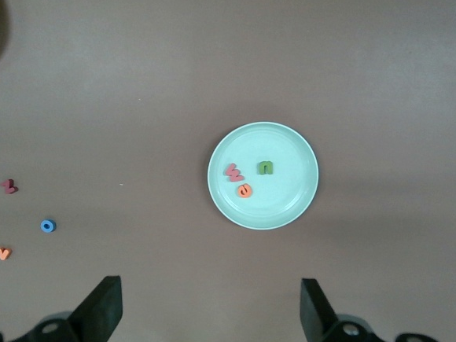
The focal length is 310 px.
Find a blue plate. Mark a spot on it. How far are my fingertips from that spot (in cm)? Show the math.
Where the fingertips would meet: at (213, 284), depth ≈ 16.4 cm
Blue plate: at (283, 193), depth ≈ 57.2 cm
Forward = object depth - fingertip depth = 57.2 - 16.4 = 40.8 cm
Right of the fingertips ≈ 10.4 cm
Down from the fingertips ≈ -2.4 cm
Total distance = √(forward² + right² + down²) = √(40.8² + 10.4² + (-2.4)²) = 42.2 cm
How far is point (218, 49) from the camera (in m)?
0.523
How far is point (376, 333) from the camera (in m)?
0.637
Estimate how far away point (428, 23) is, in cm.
50.9
